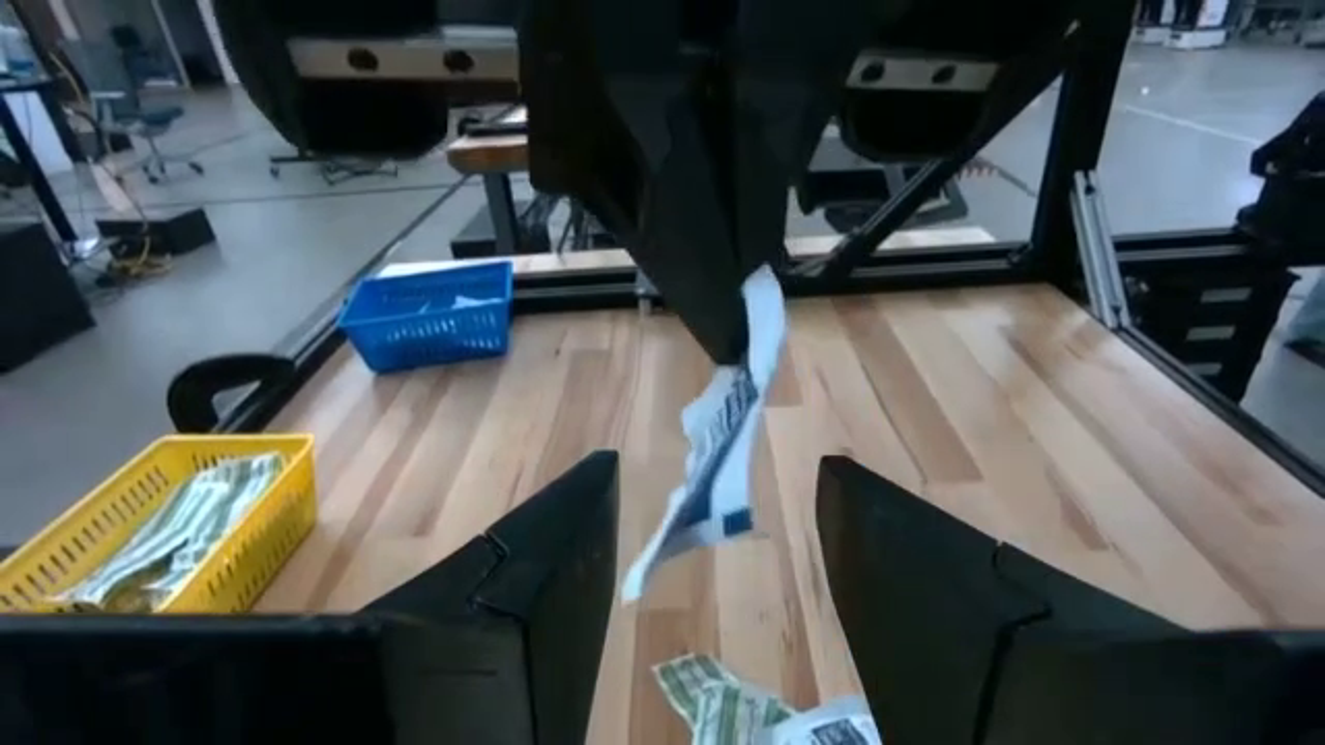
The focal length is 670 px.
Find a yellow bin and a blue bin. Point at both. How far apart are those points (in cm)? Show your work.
Yellow bin: at (85, 537), depth: about 38.1 cm
Blue bin: at (421, 319), depth: about 60.1 cm
Gap across the image: about 18.3 cm
Depth gap = 60.1 - 38.1 = 22.0 cm
Distance = sqrt(gap across the image^2 + depth gap^2) = sqrt(18.3^2 + 22.0^2) = 28.6 cm
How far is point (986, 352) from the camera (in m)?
0.579
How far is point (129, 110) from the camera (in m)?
4.873
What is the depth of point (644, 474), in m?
0.468
